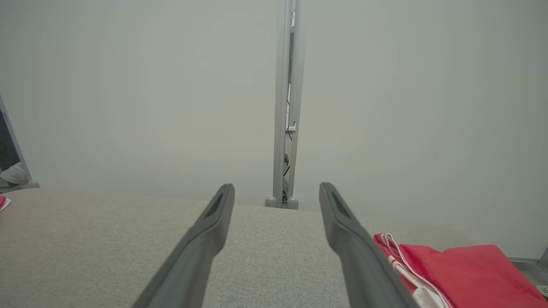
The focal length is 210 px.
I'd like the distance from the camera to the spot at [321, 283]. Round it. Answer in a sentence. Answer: The estimated depth of the spot at [321, 283] from the camera is 10 inches.
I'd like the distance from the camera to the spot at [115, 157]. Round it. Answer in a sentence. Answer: The estimated depth of the spot at [115, 157] from the camera is 29 inches.
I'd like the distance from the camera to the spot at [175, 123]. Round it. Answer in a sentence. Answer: The estimated depth of the spot at [175, 123] from the camera is 26 inches.
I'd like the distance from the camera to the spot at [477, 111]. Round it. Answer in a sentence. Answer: The estimated depth of the spot at [477, 111] from the camera is 22 inches.
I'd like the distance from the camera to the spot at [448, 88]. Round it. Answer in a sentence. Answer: The estimated depth of the spot at [448, 88] from the camera is 22 inches.
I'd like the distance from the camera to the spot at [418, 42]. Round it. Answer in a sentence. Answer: The estimated depth of the spot at [418, 42] from the camera is 21 inches.
